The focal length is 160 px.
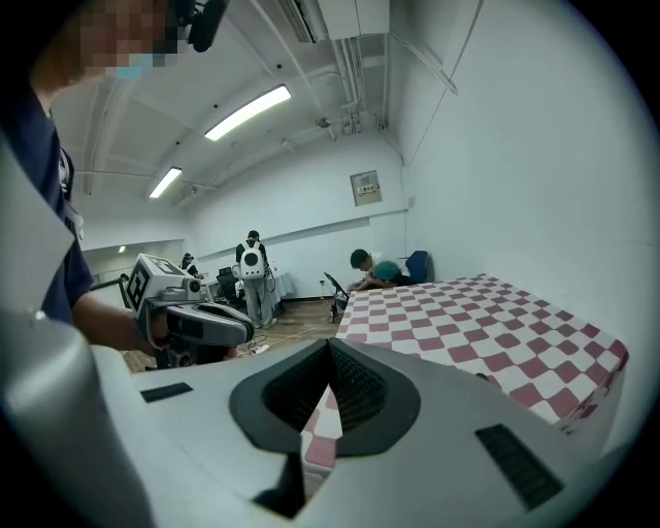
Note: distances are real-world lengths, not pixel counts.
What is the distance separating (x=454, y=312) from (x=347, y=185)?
8.571ft

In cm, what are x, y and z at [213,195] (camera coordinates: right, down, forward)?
(-298.6, -171.1, 331.1)

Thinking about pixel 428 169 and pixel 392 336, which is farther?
pixel 428 169

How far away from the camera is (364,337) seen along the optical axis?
0.576m

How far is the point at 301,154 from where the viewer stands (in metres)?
2.689

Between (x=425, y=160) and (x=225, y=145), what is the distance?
324.7 cm

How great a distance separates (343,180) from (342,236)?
3.356ft

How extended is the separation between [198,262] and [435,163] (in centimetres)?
577.0

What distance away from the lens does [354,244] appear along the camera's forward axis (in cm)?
284.4

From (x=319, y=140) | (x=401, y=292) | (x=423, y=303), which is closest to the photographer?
(x=423, y=303)

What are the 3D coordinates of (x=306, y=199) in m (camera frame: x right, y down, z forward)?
(-0.426, -1.182, 2.837)

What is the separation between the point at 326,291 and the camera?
10.307 feet

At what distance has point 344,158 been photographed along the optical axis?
8.311 ft

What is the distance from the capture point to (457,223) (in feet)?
3.739

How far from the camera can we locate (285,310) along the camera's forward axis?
115.46 inches

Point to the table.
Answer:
(485, 321)

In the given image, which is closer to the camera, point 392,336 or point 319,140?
point 392,336

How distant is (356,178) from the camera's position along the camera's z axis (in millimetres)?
2556

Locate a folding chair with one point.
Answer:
[339, 294]
